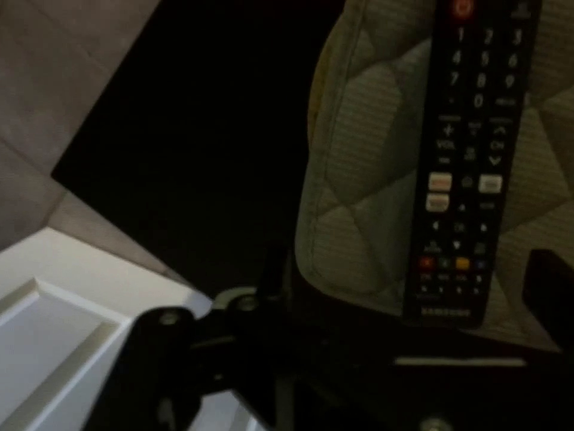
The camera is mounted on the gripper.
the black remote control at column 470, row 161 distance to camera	7.7 inches
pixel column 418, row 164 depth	8.0 inches
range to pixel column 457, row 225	8.1 inches
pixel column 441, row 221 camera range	8.1 inches
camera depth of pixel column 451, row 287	8.6 inches
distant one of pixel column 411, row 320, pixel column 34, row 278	pixel column 34, row 278
